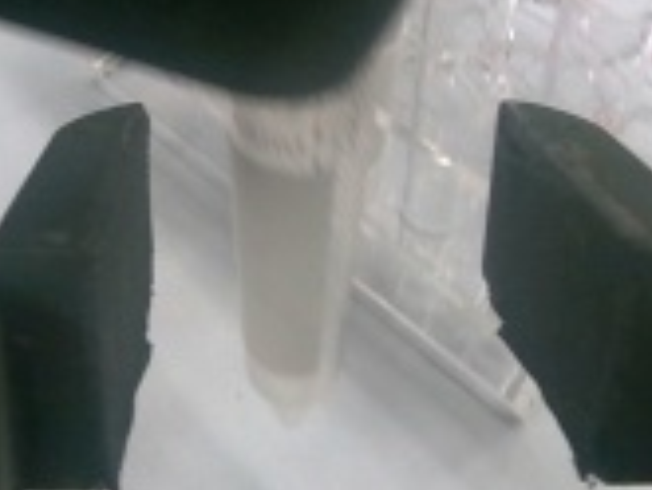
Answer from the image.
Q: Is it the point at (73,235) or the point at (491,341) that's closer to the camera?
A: the point at (73,235)
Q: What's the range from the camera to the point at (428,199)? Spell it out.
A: seventeen centimetres
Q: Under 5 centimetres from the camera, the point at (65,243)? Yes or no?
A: no
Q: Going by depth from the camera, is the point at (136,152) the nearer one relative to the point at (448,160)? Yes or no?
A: yes
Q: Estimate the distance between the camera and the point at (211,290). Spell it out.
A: twenty-one centimetres
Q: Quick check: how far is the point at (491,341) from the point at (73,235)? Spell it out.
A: thirteen centimetres
